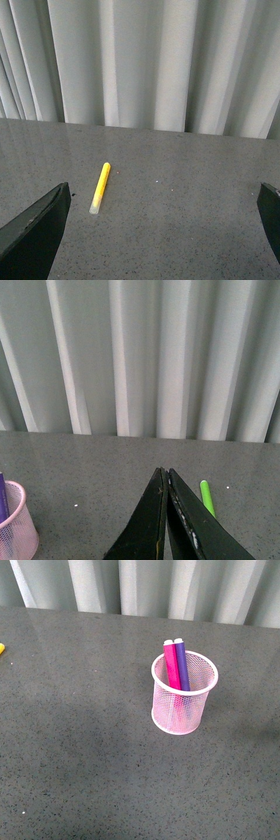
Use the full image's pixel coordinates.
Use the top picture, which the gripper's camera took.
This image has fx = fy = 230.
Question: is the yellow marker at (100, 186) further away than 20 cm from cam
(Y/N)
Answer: Y

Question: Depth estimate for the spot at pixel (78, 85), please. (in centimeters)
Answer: Approximately 64.4 cm

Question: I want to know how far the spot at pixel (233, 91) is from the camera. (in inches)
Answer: Approximately 24.2 in

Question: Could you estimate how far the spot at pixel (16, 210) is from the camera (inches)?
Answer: Approximately 15.8 in

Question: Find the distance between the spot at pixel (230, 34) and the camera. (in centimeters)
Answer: Approximately 53.0 cm

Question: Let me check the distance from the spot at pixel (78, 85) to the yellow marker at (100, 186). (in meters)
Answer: Approximately 0.327 m

